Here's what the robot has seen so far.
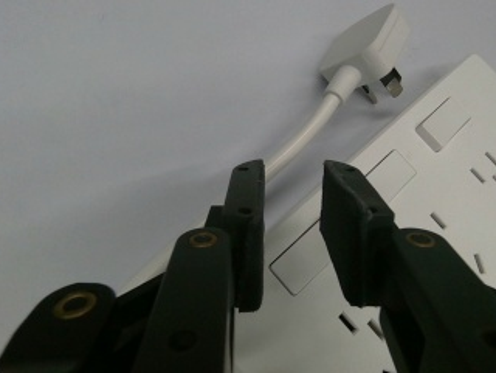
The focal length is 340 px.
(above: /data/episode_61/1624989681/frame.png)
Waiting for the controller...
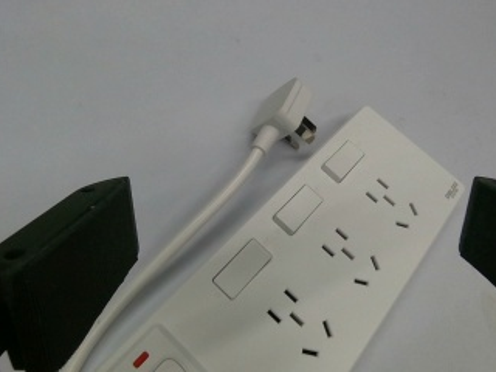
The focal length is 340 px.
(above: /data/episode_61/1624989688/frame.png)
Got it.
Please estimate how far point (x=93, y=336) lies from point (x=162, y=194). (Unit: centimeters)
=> 7.9 cm
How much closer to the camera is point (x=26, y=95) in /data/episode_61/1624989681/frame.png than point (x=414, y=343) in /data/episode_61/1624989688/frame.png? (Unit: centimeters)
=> 3.4 cm
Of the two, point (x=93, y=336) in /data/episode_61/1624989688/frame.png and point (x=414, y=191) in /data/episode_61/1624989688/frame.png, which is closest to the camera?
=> Point (x=93, y=336) in /data/episode_61/1624989688/frame.png
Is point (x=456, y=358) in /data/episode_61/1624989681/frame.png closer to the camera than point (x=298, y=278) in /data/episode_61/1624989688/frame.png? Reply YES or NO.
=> YES
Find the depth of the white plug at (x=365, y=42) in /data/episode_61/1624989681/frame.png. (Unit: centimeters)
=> 14.3 cm
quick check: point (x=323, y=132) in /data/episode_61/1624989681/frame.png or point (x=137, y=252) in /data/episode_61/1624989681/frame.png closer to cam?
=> Point (x=137, y=252) in /data/episode_61/1624989681/frame.png
